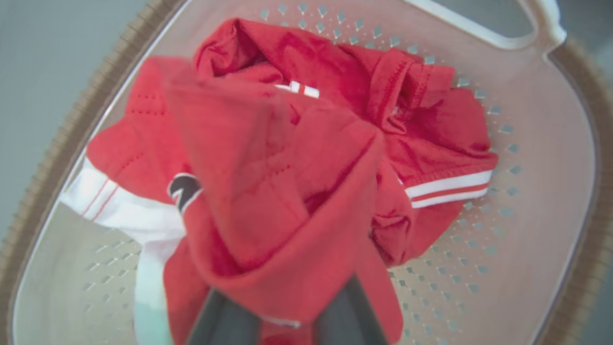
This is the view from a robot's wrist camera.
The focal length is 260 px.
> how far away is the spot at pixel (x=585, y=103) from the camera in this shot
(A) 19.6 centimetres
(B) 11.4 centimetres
B
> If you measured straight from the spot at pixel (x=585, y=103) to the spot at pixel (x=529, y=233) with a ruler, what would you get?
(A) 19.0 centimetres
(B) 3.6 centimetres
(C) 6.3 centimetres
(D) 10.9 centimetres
C
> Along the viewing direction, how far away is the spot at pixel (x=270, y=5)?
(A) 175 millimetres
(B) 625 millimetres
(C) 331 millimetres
A
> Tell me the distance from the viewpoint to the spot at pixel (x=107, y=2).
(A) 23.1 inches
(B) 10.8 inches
B
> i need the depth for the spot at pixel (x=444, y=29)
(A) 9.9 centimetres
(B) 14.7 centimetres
B
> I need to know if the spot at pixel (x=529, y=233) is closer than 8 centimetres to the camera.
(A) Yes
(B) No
B
